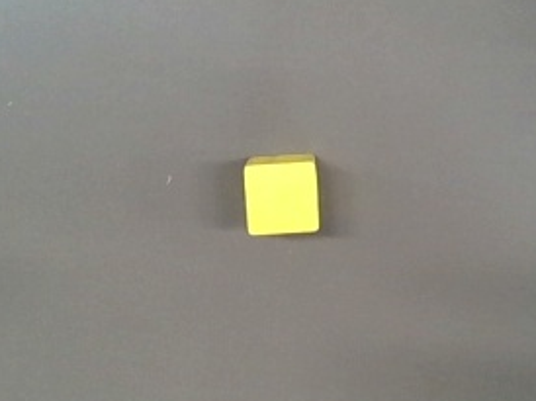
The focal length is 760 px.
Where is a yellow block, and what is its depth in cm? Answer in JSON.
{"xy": [280, 184], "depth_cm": 51.8}
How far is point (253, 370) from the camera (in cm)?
59.0
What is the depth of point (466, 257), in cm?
57.4
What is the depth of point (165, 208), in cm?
57.4
